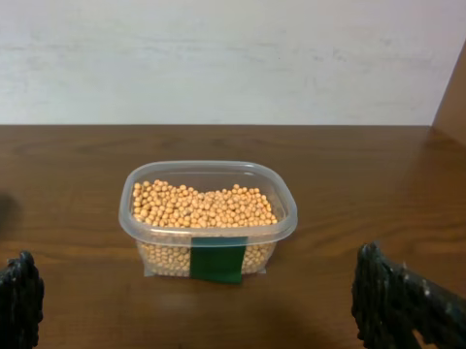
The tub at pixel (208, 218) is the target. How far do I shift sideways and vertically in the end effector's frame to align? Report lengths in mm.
16mm right, then 90mm down
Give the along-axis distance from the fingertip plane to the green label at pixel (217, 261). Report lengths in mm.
144mm
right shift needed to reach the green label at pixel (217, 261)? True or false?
True
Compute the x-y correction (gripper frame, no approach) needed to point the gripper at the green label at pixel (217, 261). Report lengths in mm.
23mm right, then 111mm down
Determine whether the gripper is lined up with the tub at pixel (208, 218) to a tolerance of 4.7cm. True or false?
False
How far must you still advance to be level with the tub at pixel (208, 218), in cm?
17.9cm
